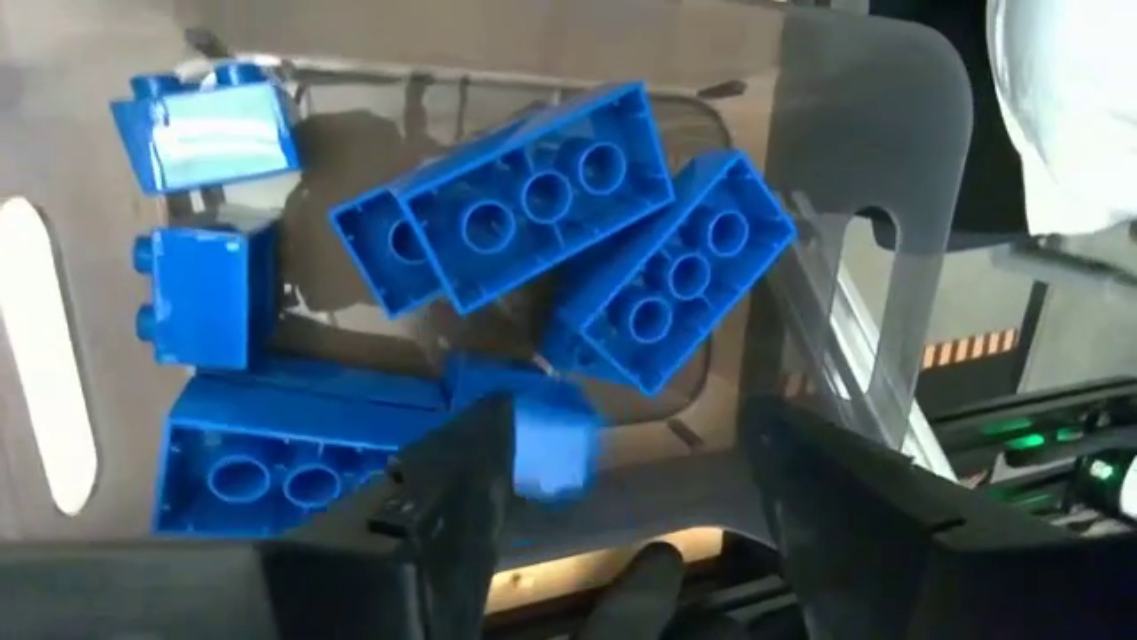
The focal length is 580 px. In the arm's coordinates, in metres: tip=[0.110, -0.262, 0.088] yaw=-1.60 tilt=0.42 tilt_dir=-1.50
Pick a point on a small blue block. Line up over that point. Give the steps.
Small blue block: at (551, 440)
Going straight down, the gripper lands at: (490, 305)
Offset right in the image ≈ 0.001 m
Offset up in the image ≈ -0.024 m
Image right, in the arm's axes = (cos(yaw), sin(yaw)) = (cos(-1.60), sin(-1.60)) = (-0.029, -1.000)
Image up, in the arm's axes = (-sin(yaw), cos(yaw)) = (1.000, -0.029)
Move = offset right · image right + offset up · image up = 0.001 · (-0.029, -1.000) + (-0.024) · (1.000, -0.029) = (-0.024, 0.000) m
New position = tip + move = (0.110, -0.262) + (-0.024, 0.000) = (0.086, -0.262) m
Distance to move = √((-0.024)² + 0.000²) = 0.024 m
Lined up before the move (within 0.02 m)? 0.024 ≥ 0.02, so no
